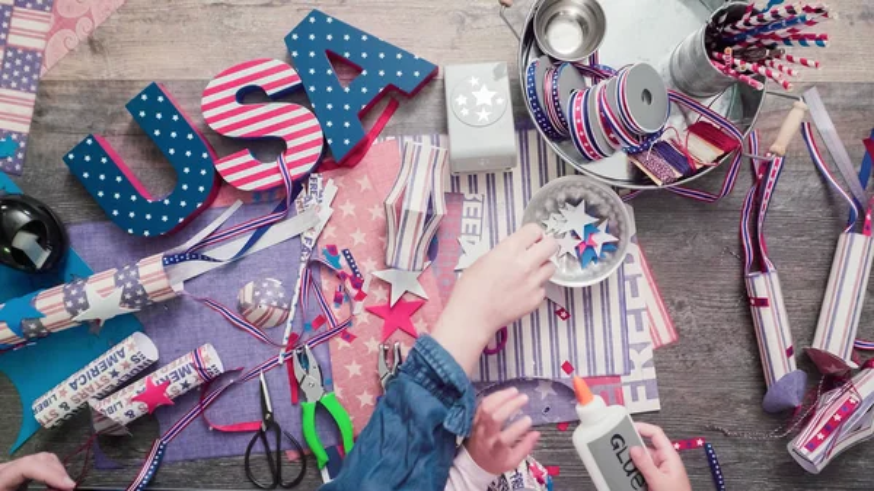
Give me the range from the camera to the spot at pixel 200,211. about 109.4 centimeters
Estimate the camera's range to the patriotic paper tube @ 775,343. about 106.0 centimeters
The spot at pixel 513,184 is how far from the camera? about 108.9 centimeters
